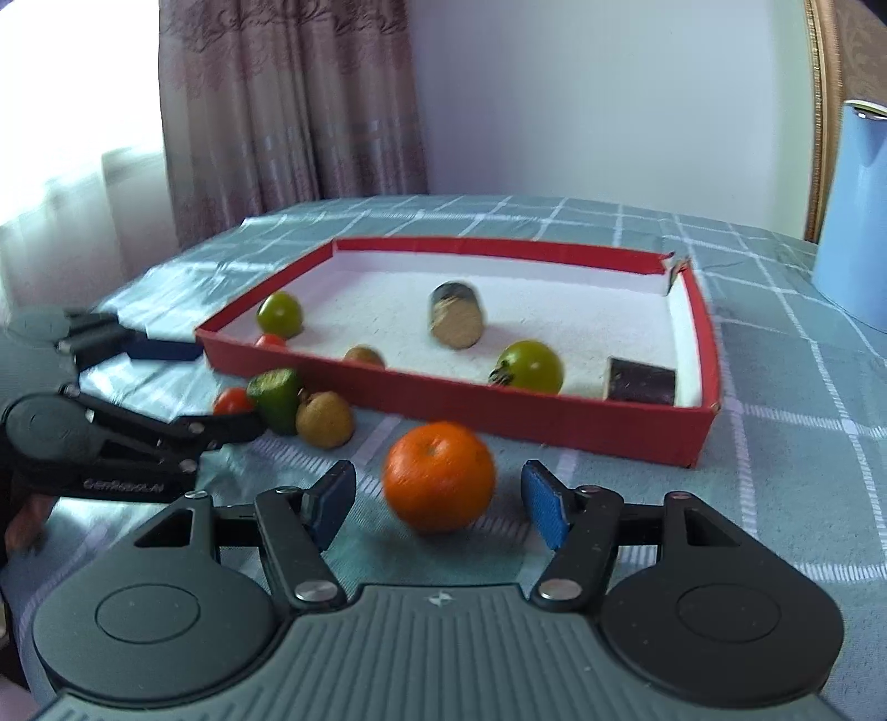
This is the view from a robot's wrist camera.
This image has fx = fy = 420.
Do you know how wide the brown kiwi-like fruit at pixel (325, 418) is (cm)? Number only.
2.9
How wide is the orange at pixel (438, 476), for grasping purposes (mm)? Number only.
38
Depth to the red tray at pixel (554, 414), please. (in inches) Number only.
6.7
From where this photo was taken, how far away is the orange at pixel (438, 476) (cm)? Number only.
12.7
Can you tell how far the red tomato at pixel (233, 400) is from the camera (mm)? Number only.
207
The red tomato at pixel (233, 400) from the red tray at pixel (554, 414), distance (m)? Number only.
0.166
